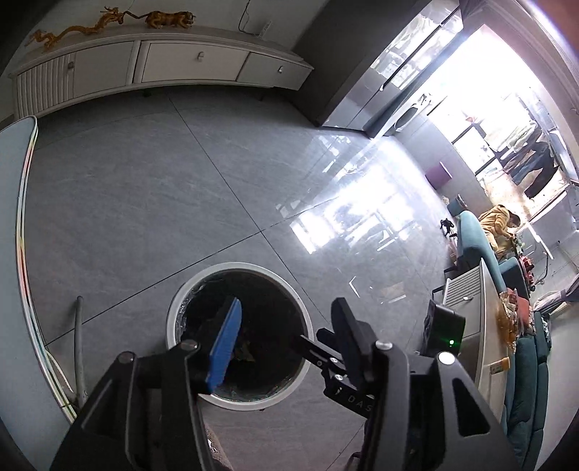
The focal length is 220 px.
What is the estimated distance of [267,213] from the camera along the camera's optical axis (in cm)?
84.1

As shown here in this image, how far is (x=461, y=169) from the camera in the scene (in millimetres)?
2525

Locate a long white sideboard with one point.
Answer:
(163, 69)

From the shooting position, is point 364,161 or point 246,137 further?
point 364,161

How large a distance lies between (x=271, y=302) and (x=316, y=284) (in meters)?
0.39

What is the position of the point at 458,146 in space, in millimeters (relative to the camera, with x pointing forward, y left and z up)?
(2490, -2740, 1559)

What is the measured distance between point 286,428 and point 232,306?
0.62 meters

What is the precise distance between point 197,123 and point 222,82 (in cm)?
34.7

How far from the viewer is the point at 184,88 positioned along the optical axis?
3.240ft

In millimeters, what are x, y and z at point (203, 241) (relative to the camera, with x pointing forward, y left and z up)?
(654, 254, 9)

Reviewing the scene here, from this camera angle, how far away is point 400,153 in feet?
8.59

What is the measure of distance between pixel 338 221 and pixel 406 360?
39.81 inches

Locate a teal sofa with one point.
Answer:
[478,243]

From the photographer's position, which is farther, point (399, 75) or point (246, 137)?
point (399, 75)

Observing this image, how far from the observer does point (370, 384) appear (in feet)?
0.20

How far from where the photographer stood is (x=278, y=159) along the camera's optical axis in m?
1.05

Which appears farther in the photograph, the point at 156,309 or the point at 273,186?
the point at 273,186

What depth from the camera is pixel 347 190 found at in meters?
1.24

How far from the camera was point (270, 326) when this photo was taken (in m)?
0.46
